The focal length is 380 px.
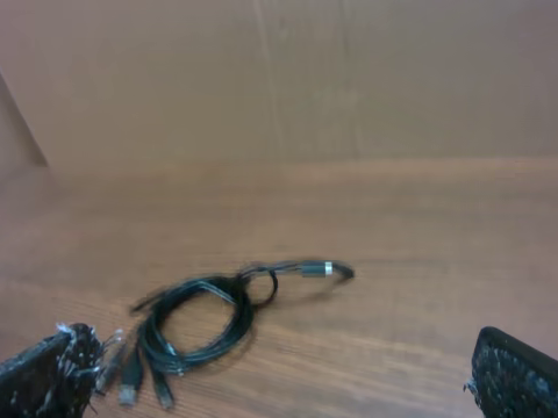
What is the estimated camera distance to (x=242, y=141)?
0.729m

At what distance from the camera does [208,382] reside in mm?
323

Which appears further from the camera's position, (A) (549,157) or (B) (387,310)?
(A) (549,157)

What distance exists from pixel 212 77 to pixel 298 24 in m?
0.189

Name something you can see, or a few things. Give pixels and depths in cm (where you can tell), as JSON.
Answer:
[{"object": "brown cardboard wall", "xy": [329, 80], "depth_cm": 60.3}, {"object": "cables", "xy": [202, 319]}]

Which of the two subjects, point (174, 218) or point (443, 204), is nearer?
point (443, 204)

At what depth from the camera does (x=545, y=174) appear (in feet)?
1.604

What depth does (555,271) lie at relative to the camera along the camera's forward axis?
34.6 cm

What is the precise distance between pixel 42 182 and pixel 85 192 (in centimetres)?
19.2

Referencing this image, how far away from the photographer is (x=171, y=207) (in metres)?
0.638

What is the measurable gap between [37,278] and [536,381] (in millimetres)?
601

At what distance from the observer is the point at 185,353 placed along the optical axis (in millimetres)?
356

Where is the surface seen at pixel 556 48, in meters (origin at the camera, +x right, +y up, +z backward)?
(0.356, 0.207, -0.466)

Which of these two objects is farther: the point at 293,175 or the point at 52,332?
the point at 293,175

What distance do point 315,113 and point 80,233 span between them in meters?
0.436

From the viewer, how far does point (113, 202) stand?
0.702 meters

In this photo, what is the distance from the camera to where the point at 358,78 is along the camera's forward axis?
584mm

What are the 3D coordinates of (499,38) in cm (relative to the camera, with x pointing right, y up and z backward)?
(29.2, 22.6, -48.5)
